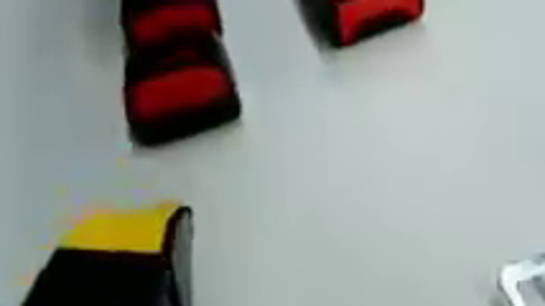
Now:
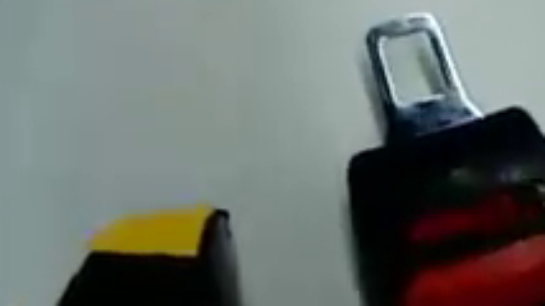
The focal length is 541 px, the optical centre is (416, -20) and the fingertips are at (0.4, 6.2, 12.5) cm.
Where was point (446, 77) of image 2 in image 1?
out of view
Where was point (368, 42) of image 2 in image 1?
[498, 282]
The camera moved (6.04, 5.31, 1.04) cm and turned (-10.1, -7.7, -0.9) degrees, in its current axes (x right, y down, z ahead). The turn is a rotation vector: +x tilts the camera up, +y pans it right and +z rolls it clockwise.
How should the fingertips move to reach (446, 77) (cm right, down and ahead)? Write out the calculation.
Match in image 1: out of view, so can't triangulate
Estimated depth ≈ 14.7 cm
Right of the camera = (x - centre x) × depth / focal length = (446 - 416) × 14.7 / 541 = 0.8 cm
Down from the camera = (y - centre y) × depth / focal length = (77 - (-20)) × 14.7 / 541 = 2.6 cm
Offset = (right, down, depth) - fingertips = (0.8, 2.6, 14.7) - (0.4, 6.2, 12.5) = (0.4, -3.6, 2.2) cm
Between the fingers? no
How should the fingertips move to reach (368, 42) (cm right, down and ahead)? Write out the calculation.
Match in image 1: (498, 282)
Lens distortion: large, but it has little effect on this depth
Without the rotation = (498, 282) rotated by (10.1, 7.7, 0.9) degrees = (561, 175)
Disparity in x = 561 - 368 = 193 px
Pixels from centre = 561 - 416 = 145 px
Depth = (focal length × move right - pixels from centre × move ahead) / disparity = (541 × 6.04 - 145 × 1.04) / 193 = (3267.64 - 150.8) / 193 = 3116.84 / 193 = 16.1 cm
Right of the camera = (x - centre x) × depth / focal length = (368 - 416) × 16.1 / 541 = -1.4 cm
Down from the camera = (y - centre y) × depth / focal length = (42 - (-20)) × 16.1 / 541 = 1.8 cm
Offset = (right, down, depth) - fingertips = (-1.4, 1.8, 16.1) - (0.4, 6.2, 12.5) = (-1.8, -4.4, 3.6) cm
Between the fingers? no
